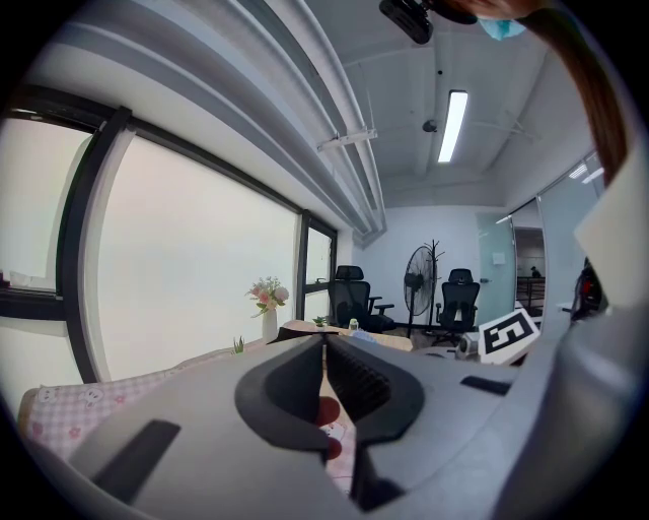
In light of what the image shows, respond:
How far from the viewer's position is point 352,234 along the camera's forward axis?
8.086 ft

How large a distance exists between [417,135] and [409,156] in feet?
2.01

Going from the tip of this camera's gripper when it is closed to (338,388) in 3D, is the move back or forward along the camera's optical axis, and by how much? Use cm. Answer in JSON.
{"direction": "back", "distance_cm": 2.3}

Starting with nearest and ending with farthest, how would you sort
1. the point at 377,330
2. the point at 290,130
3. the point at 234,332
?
the point at 290,130, the point at 234,332, the point at 377,330

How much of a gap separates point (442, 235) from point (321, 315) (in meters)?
2.78

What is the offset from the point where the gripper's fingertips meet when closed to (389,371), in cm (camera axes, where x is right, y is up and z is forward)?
(2.1, 0.4, -5.4)

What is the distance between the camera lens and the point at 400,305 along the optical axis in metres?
2.82

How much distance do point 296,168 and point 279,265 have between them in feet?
2.90

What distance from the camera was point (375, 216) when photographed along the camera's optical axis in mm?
2456

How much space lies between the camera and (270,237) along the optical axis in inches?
52.28

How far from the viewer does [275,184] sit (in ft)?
3.78

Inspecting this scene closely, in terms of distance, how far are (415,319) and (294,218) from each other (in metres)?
2.94

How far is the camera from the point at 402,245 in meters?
2.96

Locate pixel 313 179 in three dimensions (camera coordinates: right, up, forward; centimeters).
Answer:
(-10.2, 75.8, 133.0)

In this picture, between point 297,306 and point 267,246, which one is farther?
point 297,306

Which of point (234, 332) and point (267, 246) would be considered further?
point (267, 246)

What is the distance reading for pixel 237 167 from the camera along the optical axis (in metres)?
0.89

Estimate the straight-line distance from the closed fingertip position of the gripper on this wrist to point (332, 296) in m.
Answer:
1.62

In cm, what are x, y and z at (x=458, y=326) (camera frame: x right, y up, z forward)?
(181.7, -90.0, 158.4)

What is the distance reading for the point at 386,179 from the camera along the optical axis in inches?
128.17

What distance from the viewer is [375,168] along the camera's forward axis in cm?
122.7

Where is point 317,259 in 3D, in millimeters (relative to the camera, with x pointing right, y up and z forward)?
(-95, 10, 2096)

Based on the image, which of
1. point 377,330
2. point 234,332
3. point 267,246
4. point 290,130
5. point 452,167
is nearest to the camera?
point 290,130

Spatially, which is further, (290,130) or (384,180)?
(384,180)

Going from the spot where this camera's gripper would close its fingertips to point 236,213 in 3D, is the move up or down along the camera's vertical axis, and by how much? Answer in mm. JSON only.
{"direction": "up", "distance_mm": 395}

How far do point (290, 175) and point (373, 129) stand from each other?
64.7cm

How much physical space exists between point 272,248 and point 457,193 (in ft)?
12.34
